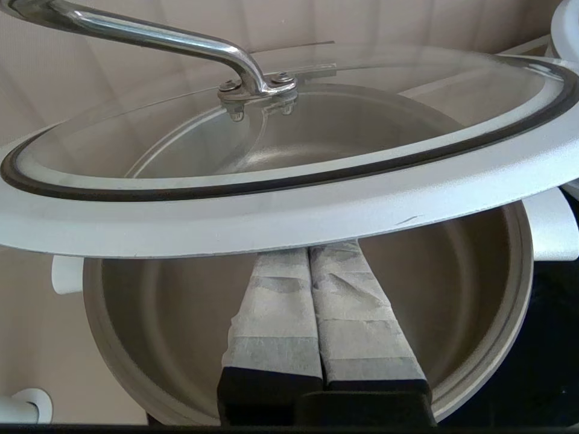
the point at (136,53) z-depth: 37.4 cm
the point at (573,236) depth from viewpoint: 28.8 cm
farther of the point at (34,396) and the point at (566,251): the point at (34,396)
3D distance between the point at (63,287) and the point at (136,78): 21.6 cm
the point at (136,78) distance to camera: 38.9 cm
lens-to-point at (63,287) distance: 31.3 cm
the point at (174,75) camera depth: 40.3 cm
